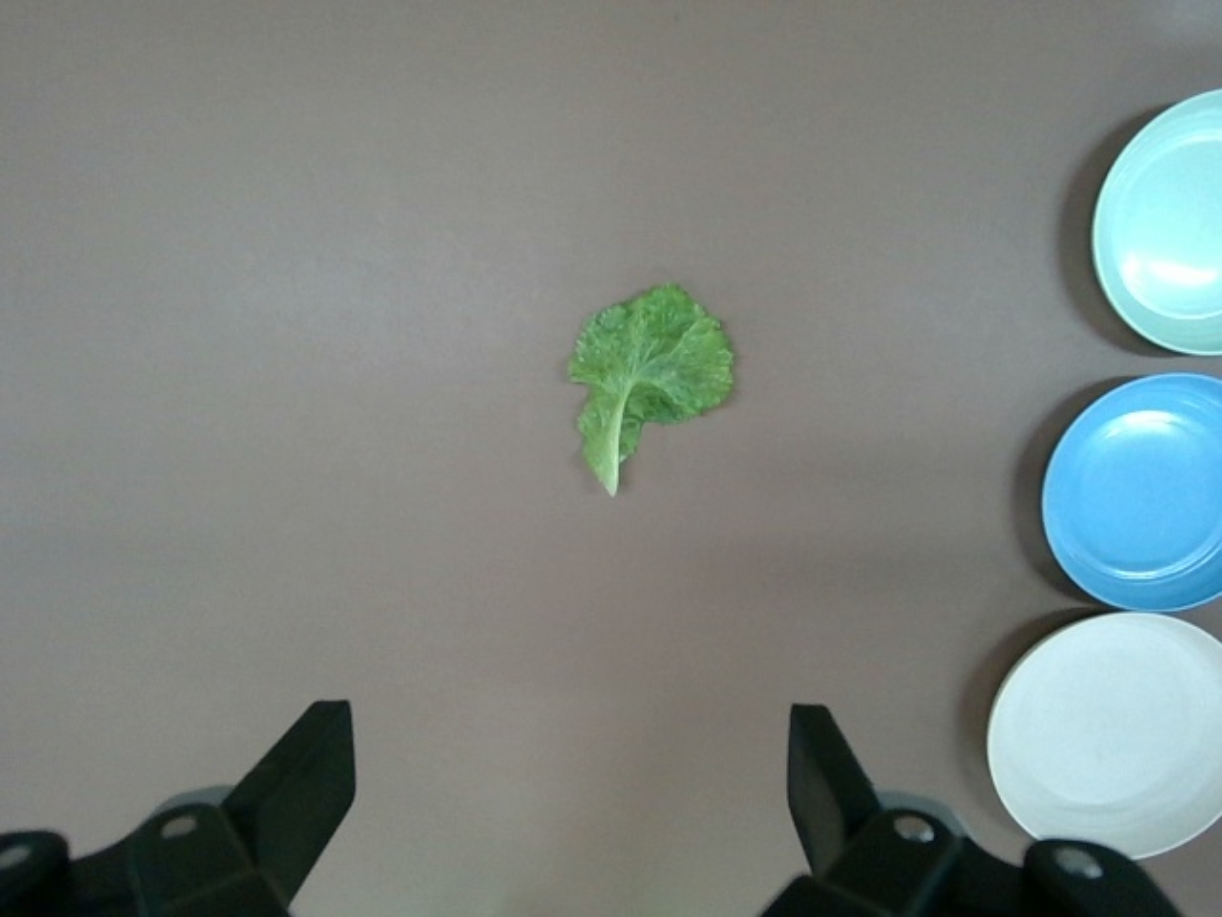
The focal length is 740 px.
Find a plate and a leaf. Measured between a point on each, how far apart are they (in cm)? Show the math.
Plate: at (1135, 467), depth ≈ 60.8 cm
Leaf: at (655, 358), depth ≈ 59.9 cm
Difference in the image plane ≈ 40.8 cm
Depth difference = 60.8 - 59.9 = 0.9 cm
Total distance = √(difference in the image plane² + depth difference²) = √(40.8² + 0.9²) = 40.8 cm
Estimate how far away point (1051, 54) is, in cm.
57.2
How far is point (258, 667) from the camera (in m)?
0.663
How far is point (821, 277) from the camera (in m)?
0.602
